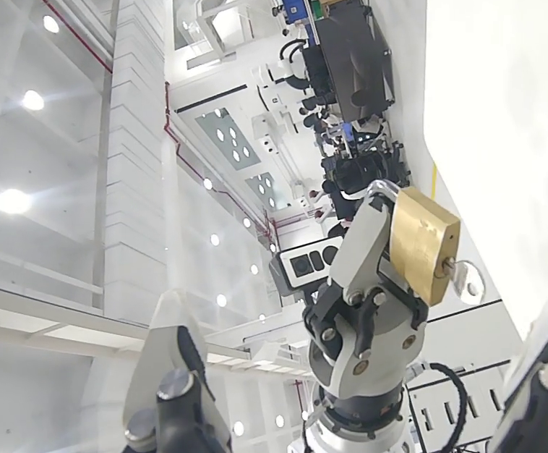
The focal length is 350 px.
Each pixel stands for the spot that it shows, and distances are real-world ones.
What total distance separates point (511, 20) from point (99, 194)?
15.146 feet

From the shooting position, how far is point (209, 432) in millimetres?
77

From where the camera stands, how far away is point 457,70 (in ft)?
1.372

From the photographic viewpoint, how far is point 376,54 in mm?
3596

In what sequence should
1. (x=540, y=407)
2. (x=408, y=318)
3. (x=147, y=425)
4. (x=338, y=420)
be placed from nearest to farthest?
(x=540, y=407)
(x=147, y=425)
(x=408, y=318)
(x=338, y=420)

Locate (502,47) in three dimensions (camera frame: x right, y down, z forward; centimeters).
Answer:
(20.9, -16.8, 30.3)

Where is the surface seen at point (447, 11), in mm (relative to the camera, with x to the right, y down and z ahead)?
(203, -256, 404)

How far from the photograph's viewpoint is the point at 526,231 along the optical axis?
34.5cm

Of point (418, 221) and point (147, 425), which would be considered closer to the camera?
point (147, 425)

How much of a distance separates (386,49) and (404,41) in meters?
0.812

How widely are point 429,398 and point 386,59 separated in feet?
11.132

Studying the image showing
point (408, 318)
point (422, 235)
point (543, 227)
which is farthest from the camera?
point (543, 227)

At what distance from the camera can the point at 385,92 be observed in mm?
4060

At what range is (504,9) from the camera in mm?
284

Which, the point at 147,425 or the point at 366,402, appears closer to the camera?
the point at 147,425

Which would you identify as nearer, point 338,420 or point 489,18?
point 338,420

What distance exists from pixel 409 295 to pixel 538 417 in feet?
0.434

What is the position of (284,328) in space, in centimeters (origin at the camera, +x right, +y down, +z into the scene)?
(15.6, 153.0, 511.4)

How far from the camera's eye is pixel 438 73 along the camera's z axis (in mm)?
489

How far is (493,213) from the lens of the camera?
42.3 cm

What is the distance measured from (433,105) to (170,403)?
1.961ft

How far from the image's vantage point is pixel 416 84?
2.875 metres

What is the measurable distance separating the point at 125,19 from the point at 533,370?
6.012 m
